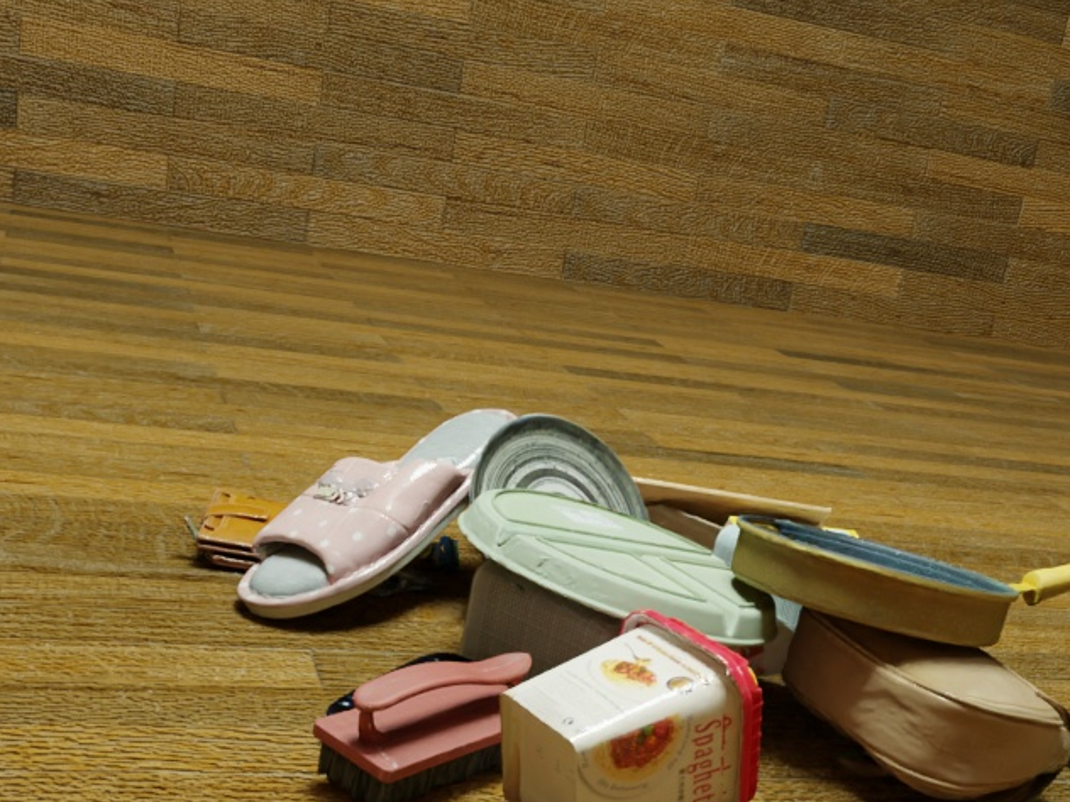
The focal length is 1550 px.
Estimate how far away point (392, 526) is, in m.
1.138
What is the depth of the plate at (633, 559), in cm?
105.3
